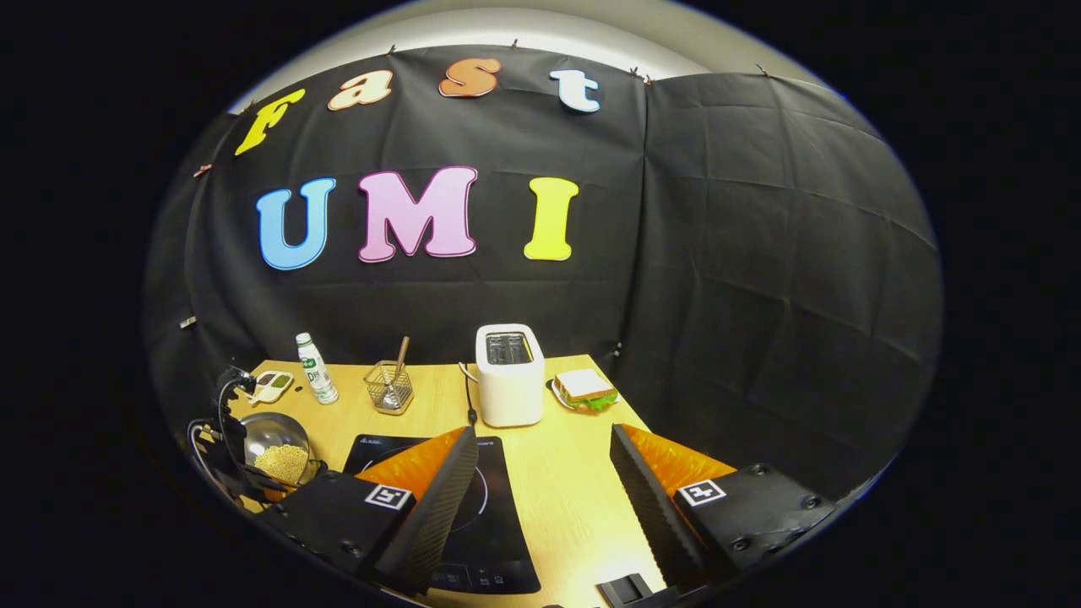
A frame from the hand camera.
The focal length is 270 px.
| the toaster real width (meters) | 0.117 |
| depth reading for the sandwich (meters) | 0.555 |
